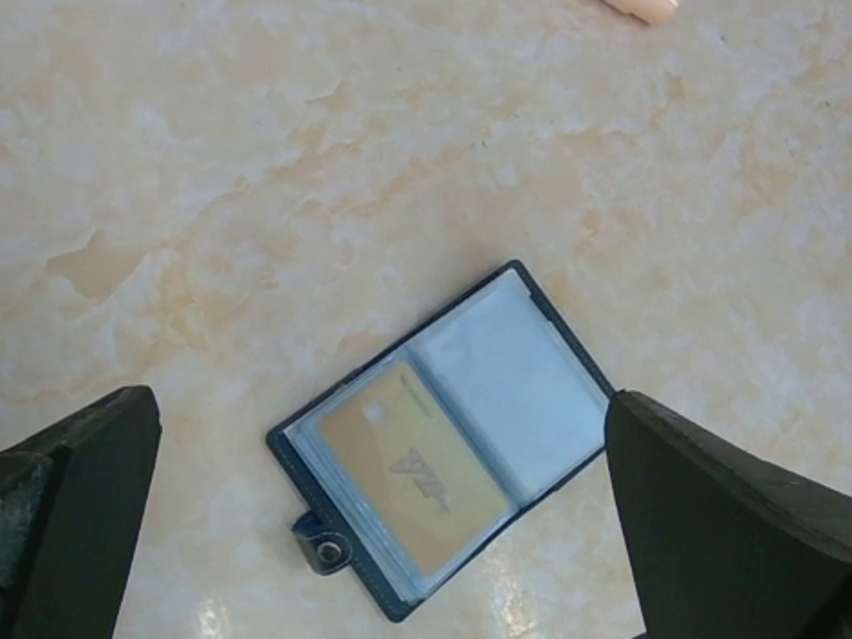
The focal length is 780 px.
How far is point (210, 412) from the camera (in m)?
0.35
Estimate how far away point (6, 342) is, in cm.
33.6
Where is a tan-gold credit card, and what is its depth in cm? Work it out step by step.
Location: (403, 450)
Edge pixels: (358, 392), (470, 543)
Size in the image = sqrt((470 - 358)^2 + (543 - 392)^2) = 188 px
Physical size ≈ 8.6 cm
Distance from the camera = focal length * physical size / size in the image = 780 * 8.6 / 188 = 35.7 cm
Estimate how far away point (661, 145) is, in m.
0.46
